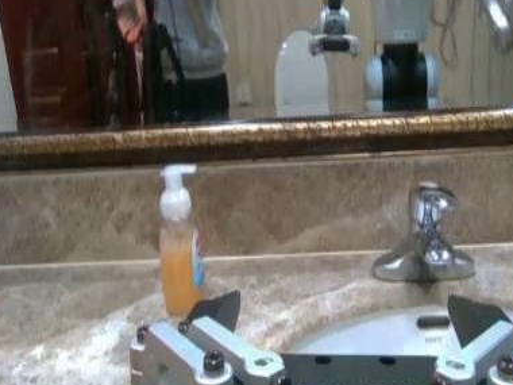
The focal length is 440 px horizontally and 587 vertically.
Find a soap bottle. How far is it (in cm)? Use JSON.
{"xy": [180, 251], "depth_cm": 50.2}
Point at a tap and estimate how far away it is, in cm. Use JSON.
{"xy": [425, 238], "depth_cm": 49.9}
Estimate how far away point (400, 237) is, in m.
0.60
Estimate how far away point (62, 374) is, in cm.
42.6
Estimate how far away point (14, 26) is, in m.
1.08
